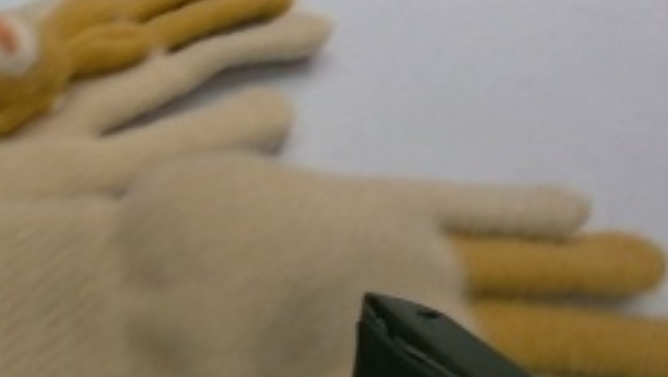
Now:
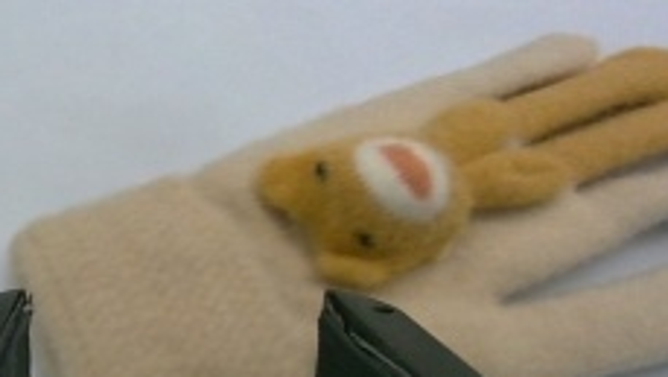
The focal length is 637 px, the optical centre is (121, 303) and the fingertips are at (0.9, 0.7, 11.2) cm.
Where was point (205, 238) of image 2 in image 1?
out of view
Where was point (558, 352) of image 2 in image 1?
[138, 162]
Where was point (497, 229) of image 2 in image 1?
[97, 84]
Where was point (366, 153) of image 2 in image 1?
out of view
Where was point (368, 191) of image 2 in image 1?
out of view
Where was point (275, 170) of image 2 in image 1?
out of view
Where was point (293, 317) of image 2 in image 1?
out of view
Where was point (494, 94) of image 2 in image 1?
out of view
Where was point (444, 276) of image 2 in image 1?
[57, 123]
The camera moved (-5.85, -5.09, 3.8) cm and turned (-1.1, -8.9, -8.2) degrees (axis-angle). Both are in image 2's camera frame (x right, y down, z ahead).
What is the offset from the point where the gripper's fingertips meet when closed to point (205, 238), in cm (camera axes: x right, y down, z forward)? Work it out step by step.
Match in image 1: out of view, so can't triangulate
Estimated depth ≈ 14.9 cm
Right of the camera = (x - centre x) × depth / focal length = (205 - 121) × 14.9 / 637 = 2.0 cm
Down from the camera = (y - centre y) × depth / focal length = (238 - 303) × 14.9 / 637 = -1.5 cm
From the fingertips = (right, down, depth) - fingertips = (2.0, -1.5, 14.9) - (0.9, 0.7, 11.2) = (1.1, -2.2, 3.7) cm
Is that point where the fingertips would close? no
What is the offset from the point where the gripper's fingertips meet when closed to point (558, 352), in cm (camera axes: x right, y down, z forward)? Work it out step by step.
Match in image 1: (138, 162)
Lens distortion: small
With the camera's turn undone = (138, 162) rotated by (1.1, 8.9, 8.2) degrees = (260, 157)
Parallax in x = 260 - 558 = -298 px
Pixels from centre = 260 - 121 = 139 px
Depth = (focal length × move right - pixels from centre × move ahead) / parallax = (637 × (-5.85) - 139 × 3.8) / (-298) = (-3726.45 - 528.2) / (-298) = -4254.65 / (-298) = 14.3 cm
Right of the camera = (x - centre x) × depth / focal length = (558 - 121) × 14.3 / 637 = 9.8 cm
Down from the camera = (y - centre y) × depth / focal length = (352 - 303) × 14.3 / 637 = 1.1 cm
From the fingertips = (right, down, depth) - fingertips = (9.8, 1.1, 14.3) - (0.9, 0.7, 11.2) = (8.9, 0.4, 3.1) cm
Is that point where the fingertips would close? no
